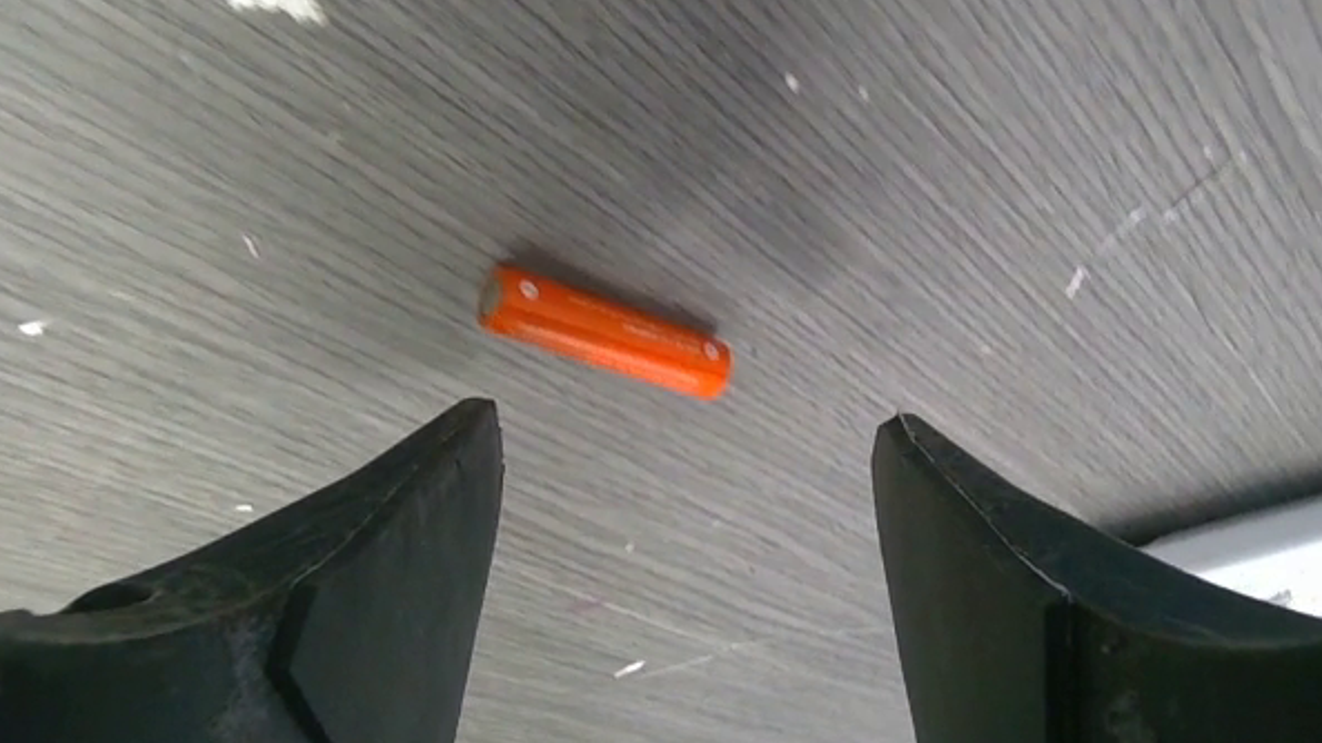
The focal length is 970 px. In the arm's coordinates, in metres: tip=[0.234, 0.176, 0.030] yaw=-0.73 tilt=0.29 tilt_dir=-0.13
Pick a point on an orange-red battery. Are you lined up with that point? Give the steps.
Orange-red battery: pixel (537, 312)
Going straight down, the gripper lands at: (664, 355)
Gap right in the image ≈ -0.020 m
Gap up in the image ≈ 0.013 m
Image right, in the arm's axes = (cos(yaw), sin(yaw)) = (cos(-0.73), sin(-0.73)) = (0.745, -0.667)
Image up, in the arm's axes = (-sin(yaw), cos(yaw)) = (0.667, 0.745)
Move = gap right × image right + gap up × image up = -0.020 × (0.745, -0.667) + 0.013 × (0.667, 0.745) = (-0.006, 0.023) m
New position = tip + move = (0.234, 0.176) + (-0.006, 0.023) = (0.228, 0.199) m
Distance to move = √((-0.006)² + 0.023²) = 0.024 m
Lined up (within 0.02 m)? 0.024 ≥ 0.02, so no
